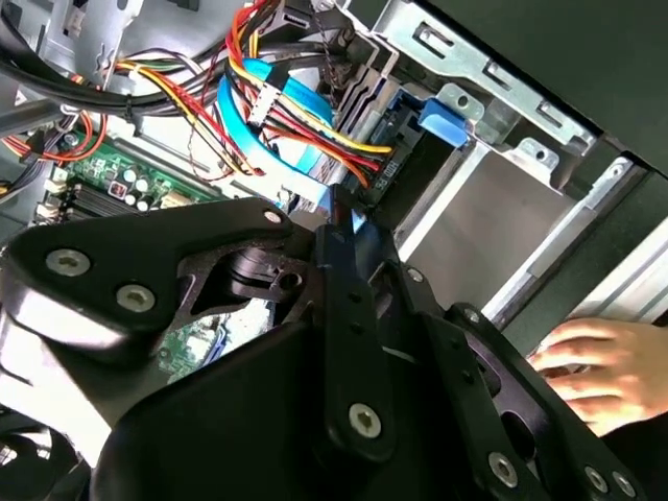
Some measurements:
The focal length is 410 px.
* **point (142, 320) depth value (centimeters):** 6.6
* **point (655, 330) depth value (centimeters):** 36.1
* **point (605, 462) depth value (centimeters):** 8.5
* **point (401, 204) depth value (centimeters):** 15.9
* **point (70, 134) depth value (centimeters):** 27.1
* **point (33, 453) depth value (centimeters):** 31.0
